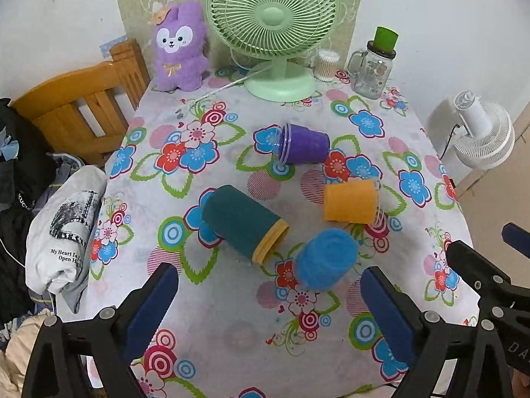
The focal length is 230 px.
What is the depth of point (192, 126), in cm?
43.6
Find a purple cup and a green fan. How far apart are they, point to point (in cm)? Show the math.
Purple cup: at (299, 143), depth ≈ 34.2 cm
Green fan: at (272, 6), depth ≈ 25.5 cm
Gap in the image plane ≈ 20.8 cm
Depth gap = 34.2 - 25.5 = 8.7 cm
Straight-line distance = √(gap in the image plane² + depth gap²) = √(20.8² + 8.7²) = 22.5 cm
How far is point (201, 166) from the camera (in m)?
0.389
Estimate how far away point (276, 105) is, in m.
0.473
